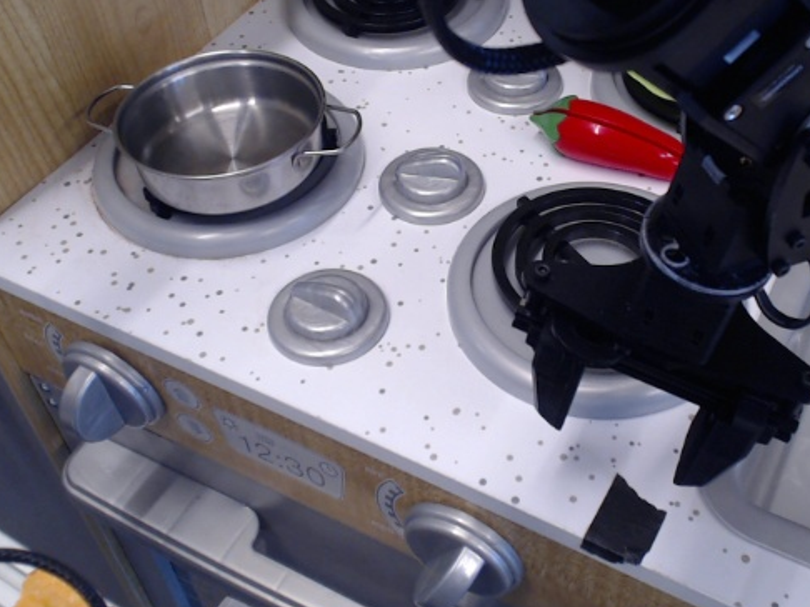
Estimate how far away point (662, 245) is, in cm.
28.9
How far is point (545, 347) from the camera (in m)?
0.335
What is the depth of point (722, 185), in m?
0.263
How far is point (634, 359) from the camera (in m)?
0.340
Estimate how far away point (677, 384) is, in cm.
33.8
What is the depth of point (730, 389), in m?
0.337
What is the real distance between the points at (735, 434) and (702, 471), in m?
0.030
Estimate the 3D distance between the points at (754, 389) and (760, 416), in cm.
0.9
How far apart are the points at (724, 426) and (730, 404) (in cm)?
0.8
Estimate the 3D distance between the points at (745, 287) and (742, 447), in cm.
7.6
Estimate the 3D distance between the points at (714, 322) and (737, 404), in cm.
4.3
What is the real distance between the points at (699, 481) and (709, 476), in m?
0.006
